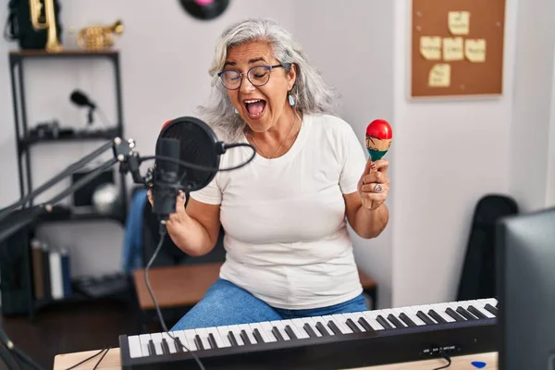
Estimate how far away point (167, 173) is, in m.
1.12
